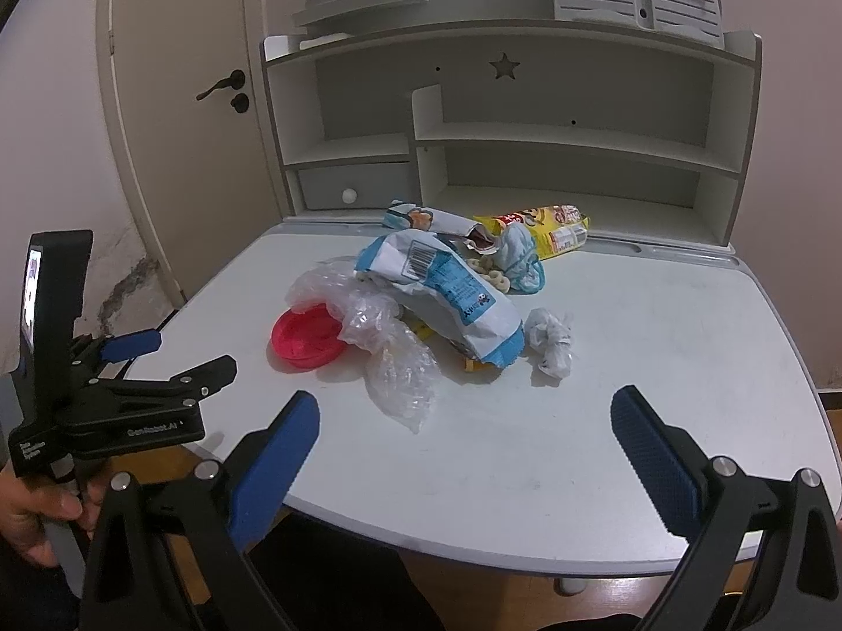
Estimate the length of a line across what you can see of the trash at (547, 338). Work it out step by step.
Physical span ≈ 5.7 cm
Opposite edges: (547, 309), (547, 374)
Span in pixels = 374 - 309 = 65 px
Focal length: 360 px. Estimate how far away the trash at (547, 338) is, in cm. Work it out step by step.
Depth = focal length × physical span / span in pixels = 360 × 5.7 / 65 = 31.6 cm
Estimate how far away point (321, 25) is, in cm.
49.4
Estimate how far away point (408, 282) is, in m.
0.301
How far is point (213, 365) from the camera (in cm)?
17.3
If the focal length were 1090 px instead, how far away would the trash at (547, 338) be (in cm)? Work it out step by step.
Depth = focal length × physical span / span in pixels = 1090 × 5.7 / 65 = 95.6 cm
